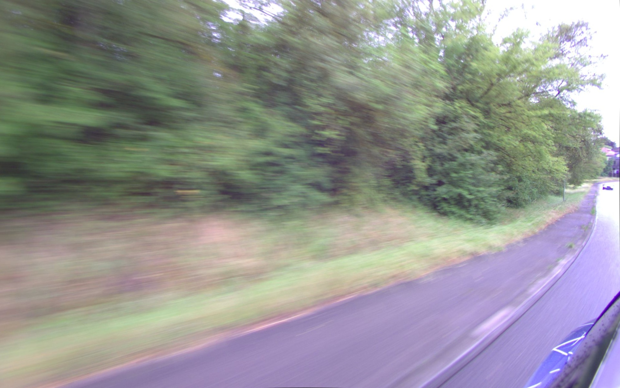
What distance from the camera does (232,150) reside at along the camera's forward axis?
19.3ft

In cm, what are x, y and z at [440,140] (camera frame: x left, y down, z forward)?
(-527, -186, 1254)

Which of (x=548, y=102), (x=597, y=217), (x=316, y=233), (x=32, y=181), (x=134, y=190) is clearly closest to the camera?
(x=32, y=181)

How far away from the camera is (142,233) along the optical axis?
4885 mm

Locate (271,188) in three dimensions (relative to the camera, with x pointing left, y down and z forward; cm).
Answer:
(74, -3, 683)

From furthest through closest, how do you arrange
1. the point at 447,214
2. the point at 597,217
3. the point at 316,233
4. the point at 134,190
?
the point at 597,217, the point at 447,214, the point at 316,233, the point at 134,190

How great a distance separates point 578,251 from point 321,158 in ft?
21.3

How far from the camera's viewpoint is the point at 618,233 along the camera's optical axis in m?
11.2

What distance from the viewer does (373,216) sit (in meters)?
9.18

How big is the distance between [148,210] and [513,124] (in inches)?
635

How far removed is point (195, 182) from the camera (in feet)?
18.7

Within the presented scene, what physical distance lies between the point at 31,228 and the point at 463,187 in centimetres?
1287

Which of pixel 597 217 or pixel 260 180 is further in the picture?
pixel 597 217

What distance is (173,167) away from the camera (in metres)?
4.94

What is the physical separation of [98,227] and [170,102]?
2123 mm

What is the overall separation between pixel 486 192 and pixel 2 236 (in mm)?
13175

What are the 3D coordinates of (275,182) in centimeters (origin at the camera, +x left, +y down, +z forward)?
(66, -16, 697)

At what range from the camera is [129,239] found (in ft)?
15.5

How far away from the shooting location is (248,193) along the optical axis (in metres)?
6.71

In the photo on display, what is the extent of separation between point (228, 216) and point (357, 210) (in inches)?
161

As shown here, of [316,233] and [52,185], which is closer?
[52,185]

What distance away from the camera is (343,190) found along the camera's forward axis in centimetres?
940

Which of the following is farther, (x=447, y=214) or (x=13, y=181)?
(x=447, y=214)
